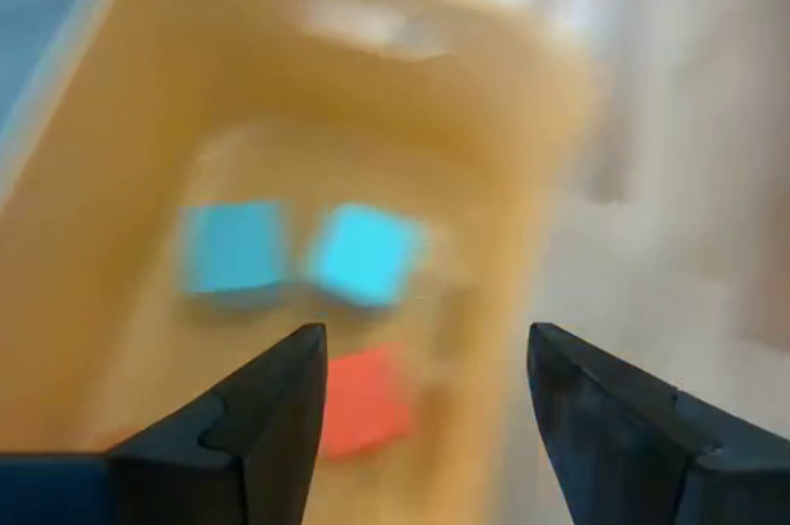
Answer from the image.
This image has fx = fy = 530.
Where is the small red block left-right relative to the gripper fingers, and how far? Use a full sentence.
Measured sideways from the fingers, the position of the small red block is 17 millimeters to the left.
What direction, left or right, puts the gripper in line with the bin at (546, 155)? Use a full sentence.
Aligning the TCP with the bin requires a shift to the right.
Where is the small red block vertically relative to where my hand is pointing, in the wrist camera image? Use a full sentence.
The gripper's vertical error to the small red block, expressed in its own frame, is 43 millimeters down.
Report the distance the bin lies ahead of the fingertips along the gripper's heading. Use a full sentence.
Only counting the approach direction, the bin is forward of the fingertip plane by 76 millimeters.
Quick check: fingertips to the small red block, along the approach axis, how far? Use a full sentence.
The approach-axis offset between the TCP and the small red block is 44 millimeters.
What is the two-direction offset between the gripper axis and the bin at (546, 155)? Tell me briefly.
Shift 42 millimeters to the right and 28 millimeters up.
